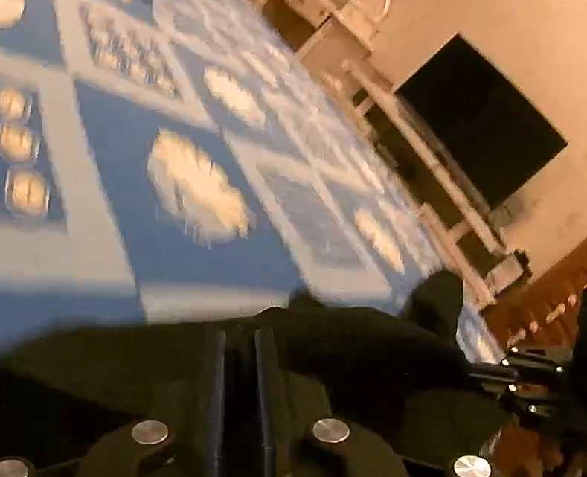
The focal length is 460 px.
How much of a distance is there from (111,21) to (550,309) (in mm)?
1777

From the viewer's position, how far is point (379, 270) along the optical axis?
695 millimetres

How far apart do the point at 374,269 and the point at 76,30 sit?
0.53 metres

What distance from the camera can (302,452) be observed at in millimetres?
79

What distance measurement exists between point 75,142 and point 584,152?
234.1 cm

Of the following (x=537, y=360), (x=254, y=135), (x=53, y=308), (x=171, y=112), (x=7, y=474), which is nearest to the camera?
(x=7, y=474)

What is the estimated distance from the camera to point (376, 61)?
2679 mm

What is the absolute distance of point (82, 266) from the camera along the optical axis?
26.6 cm

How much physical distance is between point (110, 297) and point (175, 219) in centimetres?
12.1

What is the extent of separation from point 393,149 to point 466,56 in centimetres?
64.5

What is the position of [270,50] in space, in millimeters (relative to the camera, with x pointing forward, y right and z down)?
(1252, -58, -546)

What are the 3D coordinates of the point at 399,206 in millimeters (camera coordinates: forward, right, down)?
(1123, 267, -79)

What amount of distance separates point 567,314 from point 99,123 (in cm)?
180.0

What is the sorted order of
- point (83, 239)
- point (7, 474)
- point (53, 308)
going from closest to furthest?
point (7, 474) < point (53, 308) < point (83, 239)

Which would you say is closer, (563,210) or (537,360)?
(537,360)

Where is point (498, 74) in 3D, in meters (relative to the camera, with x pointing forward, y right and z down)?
(2.033, 1.048, -0.808)

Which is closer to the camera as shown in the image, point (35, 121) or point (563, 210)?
point (35, 121)

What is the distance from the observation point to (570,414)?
0.983ft

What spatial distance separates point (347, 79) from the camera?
8.163 feet

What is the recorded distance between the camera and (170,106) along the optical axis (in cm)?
52.0

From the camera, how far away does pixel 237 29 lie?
111.5 cm

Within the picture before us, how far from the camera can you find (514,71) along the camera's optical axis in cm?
218.3

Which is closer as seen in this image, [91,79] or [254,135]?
[91,79]
